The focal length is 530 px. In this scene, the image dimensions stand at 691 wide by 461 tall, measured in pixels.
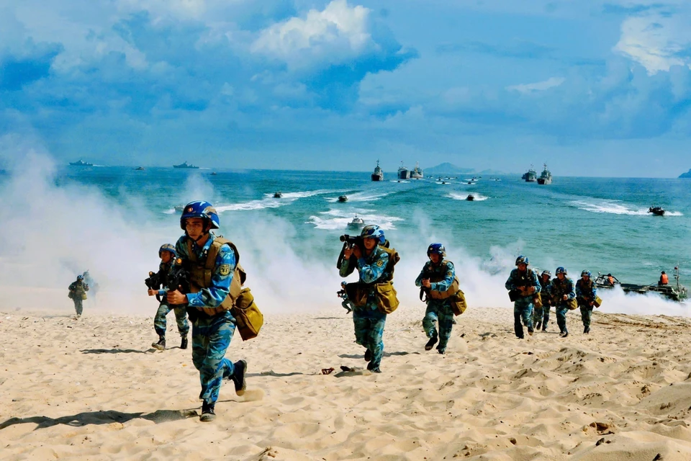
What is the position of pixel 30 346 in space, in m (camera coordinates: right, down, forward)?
(-5.89, 2.17, 9.88)

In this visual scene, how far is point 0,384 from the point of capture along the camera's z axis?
7.08 m

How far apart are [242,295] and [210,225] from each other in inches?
35.1

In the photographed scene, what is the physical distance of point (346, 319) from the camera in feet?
58.8

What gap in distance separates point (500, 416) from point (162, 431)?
3339 millimetres

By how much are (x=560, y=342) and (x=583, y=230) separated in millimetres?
58961

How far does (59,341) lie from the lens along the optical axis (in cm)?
1066

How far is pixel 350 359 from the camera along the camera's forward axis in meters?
9.55

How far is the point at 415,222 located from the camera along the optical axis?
6650cm

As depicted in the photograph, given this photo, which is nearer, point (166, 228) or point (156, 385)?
point (156, 385)

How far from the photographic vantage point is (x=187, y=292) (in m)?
5.31

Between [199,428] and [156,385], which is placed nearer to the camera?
[199,428]

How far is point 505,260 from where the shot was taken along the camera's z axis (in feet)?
137

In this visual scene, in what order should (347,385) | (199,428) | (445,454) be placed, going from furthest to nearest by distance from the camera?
(347,385) → (199,428) → (445,454)

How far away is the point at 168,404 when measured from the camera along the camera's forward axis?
6184mm

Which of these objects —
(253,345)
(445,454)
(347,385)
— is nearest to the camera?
(445,454)

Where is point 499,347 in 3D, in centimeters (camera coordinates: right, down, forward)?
(295, 223, 1009)

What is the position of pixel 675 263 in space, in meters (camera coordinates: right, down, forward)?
(27.98, 2.84, 44.78)

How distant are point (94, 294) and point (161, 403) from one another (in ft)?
59.8

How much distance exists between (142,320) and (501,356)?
10.7 meters

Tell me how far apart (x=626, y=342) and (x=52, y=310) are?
60.4 ft

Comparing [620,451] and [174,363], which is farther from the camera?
[174,363]

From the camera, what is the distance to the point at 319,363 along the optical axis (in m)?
9.04
